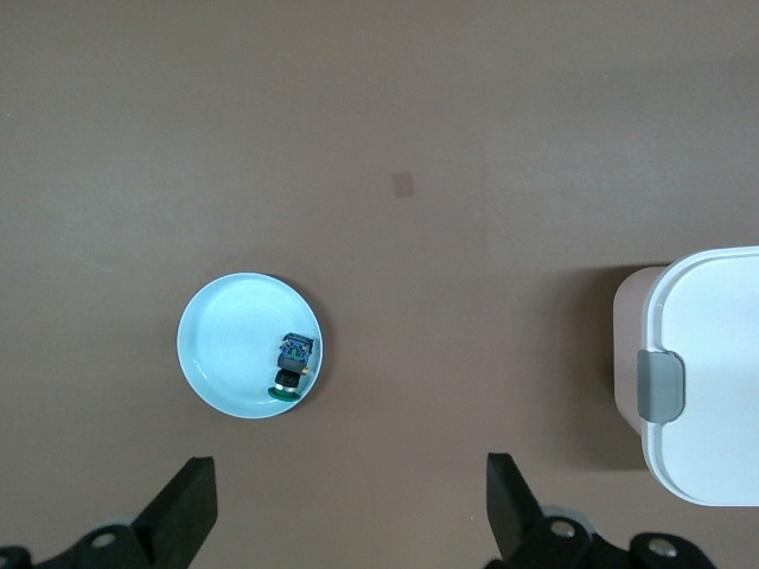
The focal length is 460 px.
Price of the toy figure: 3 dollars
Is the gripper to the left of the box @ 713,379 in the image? Yep.
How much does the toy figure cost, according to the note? 3 dollars
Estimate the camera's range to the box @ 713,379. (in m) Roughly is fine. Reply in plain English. 0.41 m.
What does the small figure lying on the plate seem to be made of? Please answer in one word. Plastic
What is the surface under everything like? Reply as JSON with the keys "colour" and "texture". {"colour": "greyish brown", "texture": "smooth"}
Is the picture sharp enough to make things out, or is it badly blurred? Fairly sharp and clear
